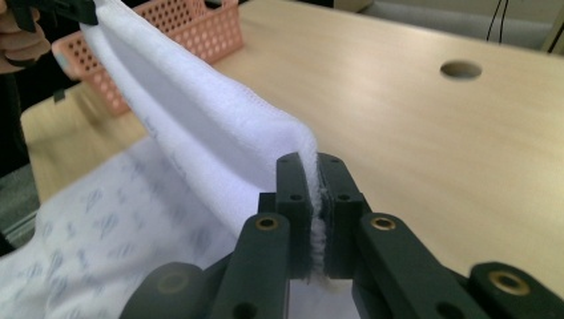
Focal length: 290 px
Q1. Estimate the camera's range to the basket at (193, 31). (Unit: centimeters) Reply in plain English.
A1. The distance from the camera to the basket at (193, 31) is 47.8 centimeters.

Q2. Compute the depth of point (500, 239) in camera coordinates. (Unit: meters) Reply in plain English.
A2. The depth of point (500, 239) is 0.230 meters.

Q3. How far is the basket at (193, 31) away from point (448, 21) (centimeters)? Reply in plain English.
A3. The distance separating the basket at (193, 31) and point (448, 21) is roughly 149.9 centimeters.

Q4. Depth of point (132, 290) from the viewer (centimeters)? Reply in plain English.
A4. The distance from the camera to point (132, 290) is 25.8 centimeters.

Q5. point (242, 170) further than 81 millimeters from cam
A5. yes

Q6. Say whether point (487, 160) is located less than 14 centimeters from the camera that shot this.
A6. no

